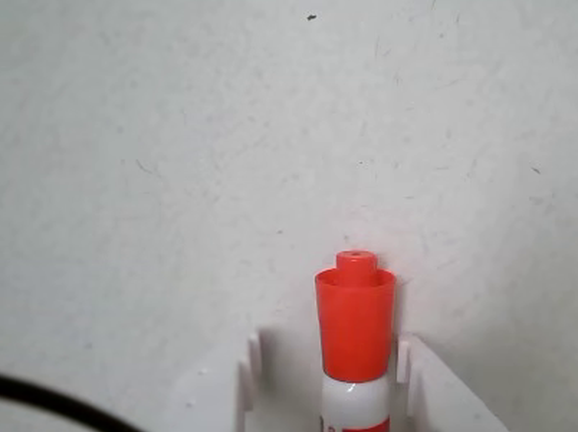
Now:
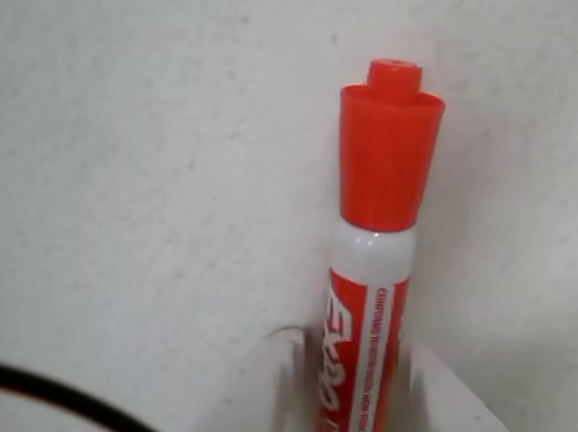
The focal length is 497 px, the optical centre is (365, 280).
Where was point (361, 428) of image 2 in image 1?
out of view
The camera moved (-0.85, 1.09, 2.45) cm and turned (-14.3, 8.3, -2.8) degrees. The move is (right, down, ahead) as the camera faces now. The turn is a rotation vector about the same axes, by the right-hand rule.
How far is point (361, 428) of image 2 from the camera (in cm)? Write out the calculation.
In image 1: out of view, so can't triangulate
Depth ~ 12.2 cm
